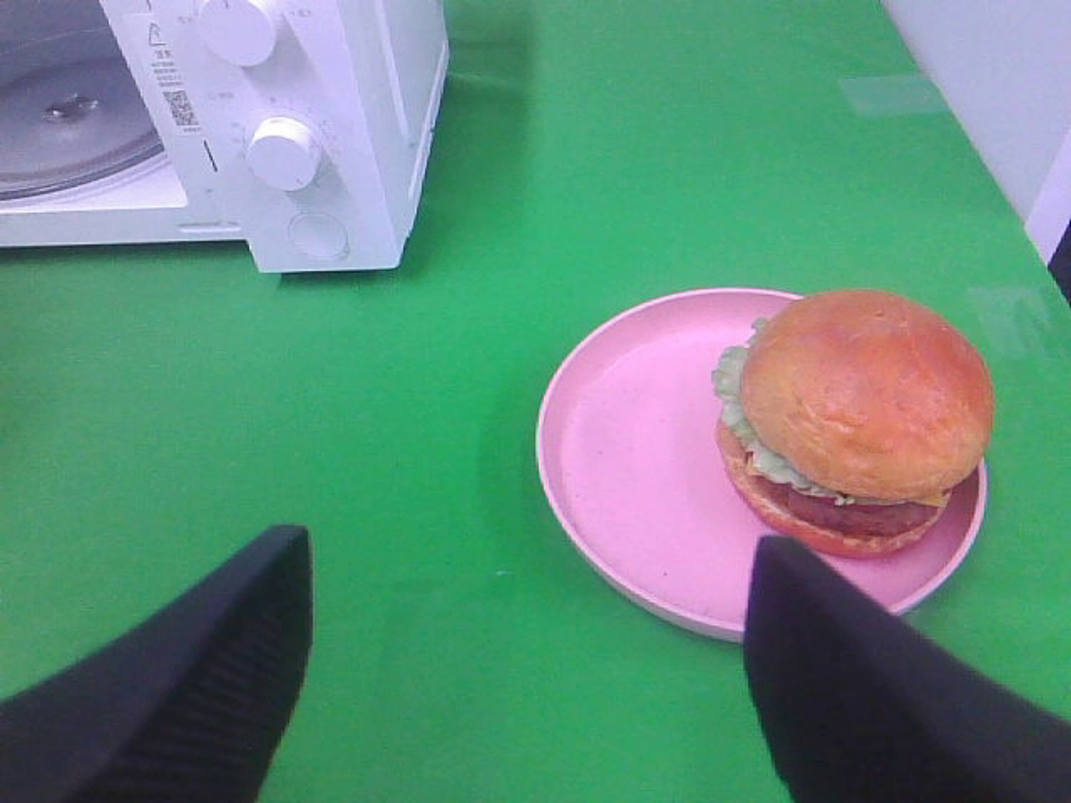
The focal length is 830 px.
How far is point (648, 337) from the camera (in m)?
0.476
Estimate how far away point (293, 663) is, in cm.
10.9
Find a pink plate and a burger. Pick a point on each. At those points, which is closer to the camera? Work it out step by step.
Pink plate: pixel (645, 460), depth ≈ 43.1 cm
Burger: pixel (854, 419), depth ≈ 33.5 cm
Comparison: 33.5 < 43.1
Closer: burger
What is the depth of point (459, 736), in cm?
34.8
